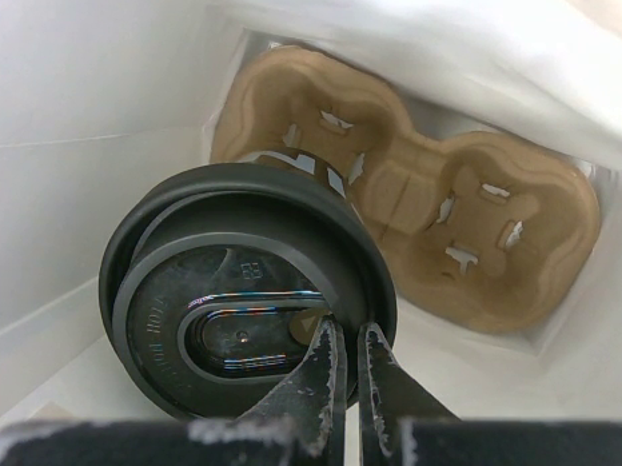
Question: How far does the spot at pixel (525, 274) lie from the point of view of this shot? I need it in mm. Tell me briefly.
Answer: The camera is separated from the spot at pixel (525, 274) by 301 millimetres.

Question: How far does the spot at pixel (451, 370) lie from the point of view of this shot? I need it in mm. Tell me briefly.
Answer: The camera is separated from the spot at pixel (451, 370) by 273 millimetres.

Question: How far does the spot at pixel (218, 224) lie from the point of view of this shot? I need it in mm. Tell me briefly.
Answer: The camera is separated from the spot at pixel (218, 224) by 134 millimetres.

